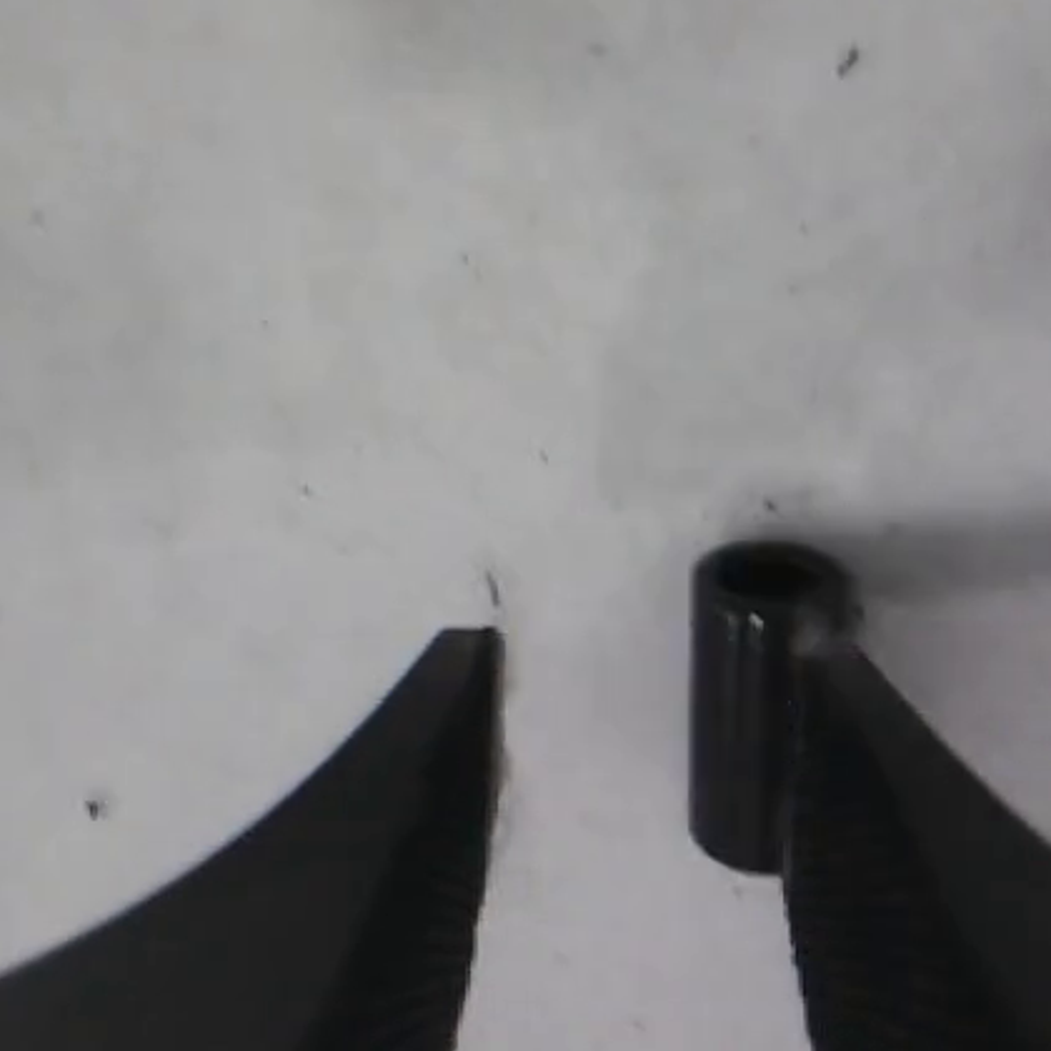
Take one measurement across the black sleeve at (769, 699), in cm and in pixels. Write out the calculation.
Real span ≈ 3.8 cm
Edge pixels: (765, 874), (773, 542)
Span in the image = √((773 - 765)² + (874 - 542)²) = 332 px
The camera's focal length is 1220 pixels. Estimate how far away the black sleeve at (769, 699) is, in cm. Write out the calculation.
Depth = focal length × real span / span in the image = 1220 × 3.8 / 332 = 14.0 cm
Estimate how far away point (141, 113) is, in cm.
15.2
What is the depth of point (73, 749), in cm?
19.6
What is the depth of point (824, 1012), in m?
0.107
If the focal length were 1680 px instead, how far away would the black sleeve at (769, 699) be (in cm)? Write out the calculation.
Depth = focal length × real span / span in the image = 1680 × 3.8 / 332 = 19.2 cm
